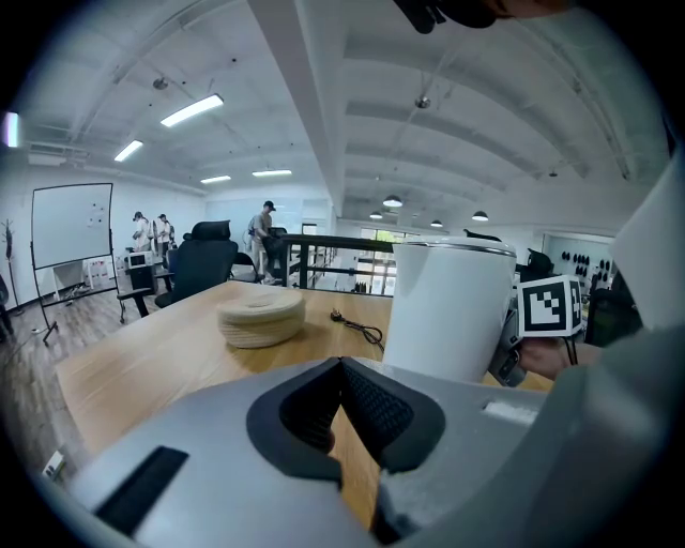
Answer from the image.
Between point (407, 191) and point (242, 162), the one that comes first in depth is point (242, 162).
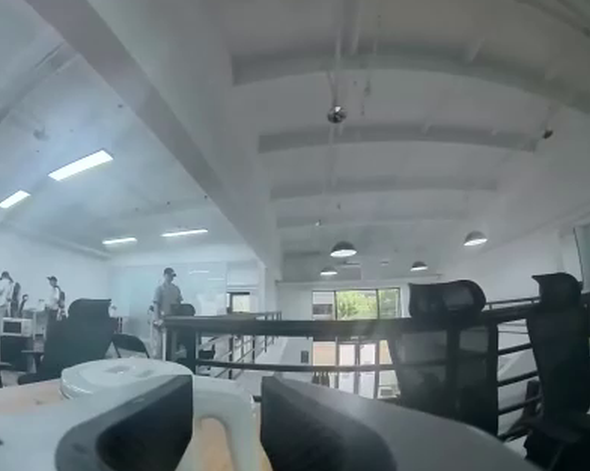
Between point (285, 110) and point (226, 176), the one that comes first in depth is point (226, 176).
